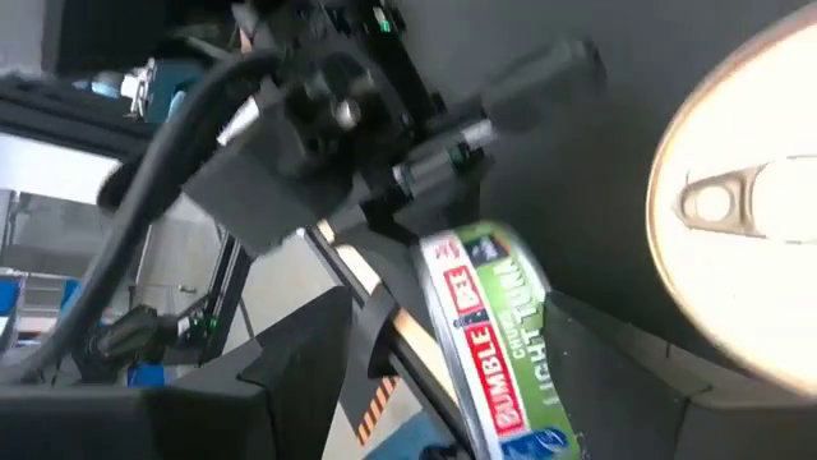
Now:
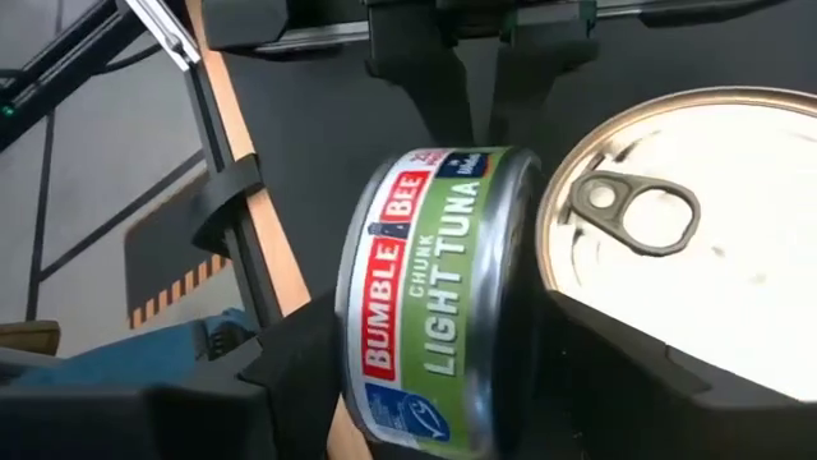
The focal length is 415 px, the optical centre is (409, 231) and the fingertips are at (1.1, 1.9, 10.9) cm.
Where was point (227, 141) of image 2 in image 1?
[357, 279]
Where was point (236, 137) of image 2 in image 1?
[362, 273]
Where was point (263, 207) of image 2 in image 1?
[409, 325]
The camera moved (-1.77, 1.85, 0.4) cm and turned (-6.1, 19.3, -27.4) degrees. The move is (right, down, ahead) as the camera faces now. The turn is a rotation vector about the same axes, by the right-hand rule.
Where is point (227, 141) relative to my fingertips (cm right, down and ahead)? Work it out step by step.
Same point in image 1: (357, 279)
Lens distortion: small
Without the rotation = (357, 279) rotated by (6.1, -19.3, 27.4) degrees = (201, 171)
Disparity in y = 171 - 141 = 30 px
Pixels from centre = 171 - 231 = -60 px
Depth = (focal length × move down - pixels from centre × move ahead) / disparity = (415 × 1.85 - (-60) × 0.4) / 30 = (767.75 - (-24)) / 30 = 791.75 / 30 = 26.4 cm
Right of the camera = (x - centre x) × depth / focal length = (227 - 409) × 26.4 / 415 = -11.6 cm
Down from the camera = (y - centre y) × depth / focal length = (141 - 231) × 26.4 / 415 = -5.7 cm
Offset = (right, down, depth) - fingertips = (-11.6, -5.7, 26.4) - (1.1, 1.9, 10.9) = (-12.7, -7.6, 15.5) cm
Is that point where the fingertips would close? no
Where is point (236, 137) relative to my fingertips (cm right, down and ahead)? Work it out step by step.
Same point in image 1: (362, 273)
Lens distortion: small
Without the rotation = (362, 273) rotated by (6.1, -19.3, 27.4) degrees = (209, 168)
Disparity in y = 168 - 137 = 31 px
Pixels from centre = 168 - 231 = -63 px
Depth = (focal length × move down - pixels from centre × move ahead) / disparity = (415 × 1.85 - (-63) × 0.4) / 31 = (767.75 - (-25.2)) / 31 = 792.95 / 31 = 25.6 cm
Right of the camera = (x - centre x) × depth / focal length = (236 - 409) × 25.6 / 415 = -10.7 cm
Down from the camera = (y - centre y) × depth / focal length = (137 - 231) × 25.6 / 415 = -5.8 cm
Offset = (right, down, depth) - fingertips = (-10.7, -5.8, 25.6) - (1.1, 1.9, 10.9) = (-11.8, -7.7, 14.7) cm
Is that point where the fingertips would close? no
